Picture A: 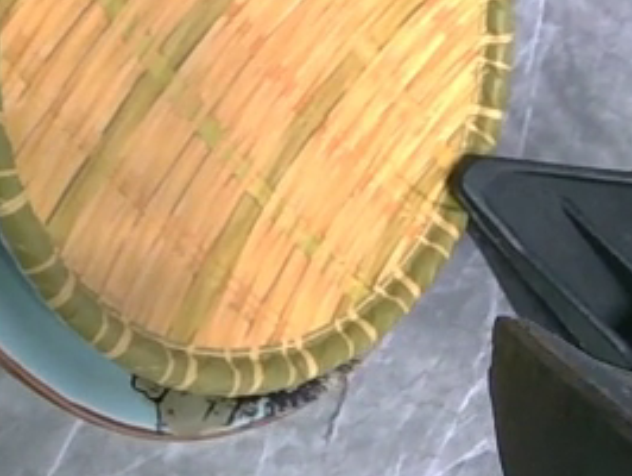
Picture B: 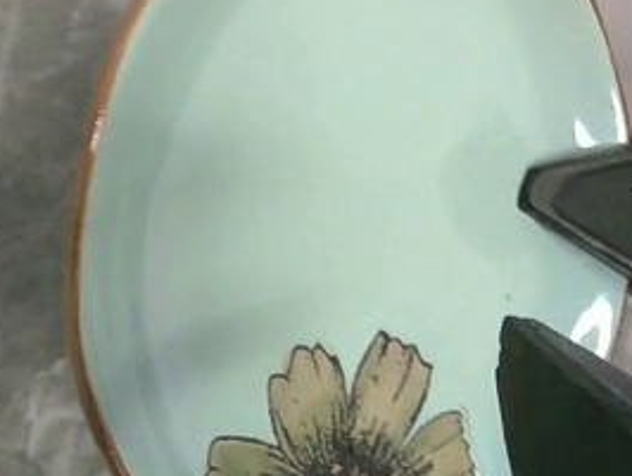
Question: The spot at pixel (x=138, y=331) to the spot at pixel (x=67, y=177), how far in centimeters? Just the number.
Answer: 16.2

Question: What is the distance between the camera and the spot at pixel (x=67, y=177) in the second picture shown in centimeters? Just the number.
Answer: 34.0

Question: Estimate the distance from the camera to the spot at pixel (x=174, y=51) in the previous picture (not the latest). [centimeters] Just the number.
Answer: 22.6

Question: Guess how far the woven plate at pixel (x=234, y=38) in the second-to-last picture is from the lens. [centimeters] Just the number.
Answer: 23.8

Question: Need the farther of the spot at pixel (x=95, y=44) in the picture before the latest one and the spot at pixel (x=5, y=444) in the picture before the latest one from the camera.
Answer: spot at pixel (x=5, y=444) in the picture before the latest one

